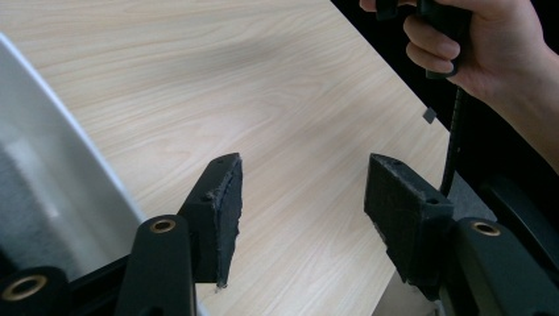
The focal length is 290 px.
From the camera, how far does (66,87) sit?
25.0 cm

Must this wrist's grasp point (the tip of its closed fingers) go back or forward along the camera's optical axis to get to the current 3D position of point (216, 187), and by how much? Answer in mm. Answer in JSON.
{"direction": "back", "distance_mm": 35}

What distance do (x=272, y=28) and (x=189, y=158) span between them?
266 mm

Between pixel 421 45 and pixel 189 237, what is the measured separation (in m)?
0.252

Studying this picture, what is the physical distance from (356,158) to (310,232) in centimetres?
13.5

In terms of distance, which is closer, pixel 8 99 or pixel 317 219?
pixel 8 99

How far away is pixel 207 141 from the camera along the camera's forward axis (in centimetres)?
29.1

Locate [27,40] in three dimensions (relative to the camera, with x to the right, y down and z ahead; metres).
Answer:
(-0.226, -0.105, 0.254)

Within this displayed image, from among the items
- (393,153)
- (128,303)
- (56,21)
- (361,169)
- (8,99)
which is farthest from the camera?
(393,153)

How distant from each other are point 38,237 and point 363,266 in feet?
0.931

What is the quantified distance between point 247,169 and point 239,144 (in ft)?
0.098

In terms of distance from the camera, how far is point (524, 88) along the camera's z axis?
22.9 cm

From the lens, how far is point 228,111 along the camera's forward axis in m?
0.321

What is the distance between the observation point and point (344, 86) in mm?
450

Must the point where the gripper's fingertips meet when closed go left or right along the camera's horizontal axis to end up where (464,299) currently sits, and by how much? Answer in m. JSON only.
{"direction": "right", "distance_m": 0.030}

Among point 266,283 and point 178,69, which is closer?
point 266,283

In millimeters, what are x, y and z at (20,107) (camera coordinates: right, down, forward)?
(-164, -32, 179)

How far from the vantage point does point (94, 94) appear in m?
0.259

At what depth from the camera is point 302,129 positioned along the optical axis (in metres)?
0.362

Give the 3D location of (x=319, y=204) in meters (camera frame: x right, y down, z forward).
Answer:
(0.044, 0.052, 0.318)

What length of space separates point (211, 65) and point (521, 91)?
0.999 ft

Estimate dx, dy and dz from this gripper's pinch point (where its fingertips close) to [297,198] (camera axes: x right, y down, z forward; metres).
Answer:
(0.009, 0.036, 0.195)

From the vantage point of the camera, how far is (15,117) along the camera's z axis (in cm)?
19.6

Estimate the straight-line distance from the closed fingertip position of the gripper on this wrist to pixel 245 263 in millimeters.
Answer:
167

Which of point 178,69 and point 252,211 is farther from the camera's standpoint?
point 178,69

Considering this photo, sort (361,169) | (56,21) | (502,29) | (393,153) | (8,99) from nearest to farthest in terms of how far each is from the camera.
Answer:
1. (8,99)
2. (502,29)
3. (56,21)
4. (361,169)
5. (393,153)

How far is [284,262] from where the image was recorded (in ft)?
0.877
